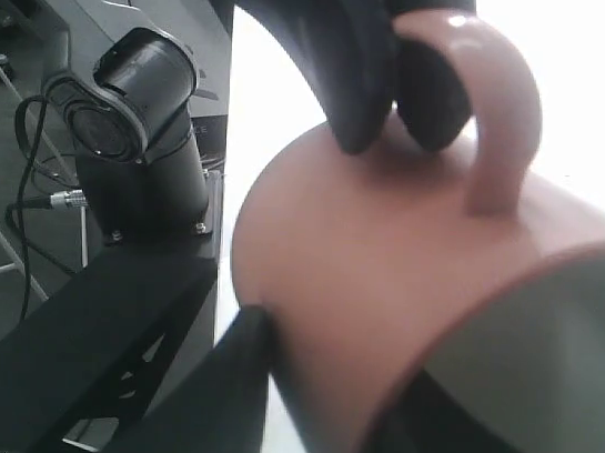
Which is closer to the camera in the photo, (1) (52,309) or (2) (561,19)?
(1) (52,309)

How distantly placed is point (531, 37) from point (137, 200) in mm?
508

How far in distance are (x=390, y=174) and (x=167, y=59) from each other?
0.399 meters

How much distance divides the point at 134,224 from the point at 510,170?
44.8cm

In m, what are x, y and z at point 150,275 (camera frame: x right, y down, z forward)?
(-0.132, 0.043, 0.481)

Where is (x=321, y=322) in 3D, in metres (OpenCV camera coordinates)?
(0.003, 0.017, 0.099)

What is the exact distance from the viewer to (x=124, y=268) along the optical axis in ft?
1.602

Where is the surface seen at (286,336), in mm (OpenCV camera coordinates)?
(-3, 22, 108)

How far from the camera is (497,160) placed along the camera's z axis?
0.281 feet

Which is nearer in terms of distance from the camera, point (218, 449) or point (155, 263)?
point (218, 449)

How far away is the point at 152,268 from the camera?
19.13 inches

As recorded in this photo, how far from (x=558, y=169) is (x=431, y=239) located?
475mm

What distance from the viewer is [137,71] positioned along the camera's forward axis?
1.436ft

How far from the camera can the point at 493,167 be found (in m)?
0.087

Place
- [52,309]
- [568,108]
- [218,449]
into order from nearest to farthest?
[218,449]
[52,309]
[568,108]

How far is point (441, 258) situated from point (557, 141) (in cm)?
51.1

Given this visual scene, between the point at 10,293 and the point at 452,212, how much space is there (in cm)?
181.1

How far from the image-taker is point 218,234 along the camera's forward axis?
0.507m

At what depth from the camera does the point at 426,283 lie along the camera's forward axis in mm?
86

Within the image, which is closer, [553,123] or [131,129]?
[131,129]

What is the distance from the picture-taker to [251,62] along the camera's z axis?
656 mm

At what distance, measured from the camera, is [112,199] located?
18.78 inches

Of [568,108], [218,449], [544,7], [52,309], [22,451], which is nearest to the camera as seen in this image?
[218,449]
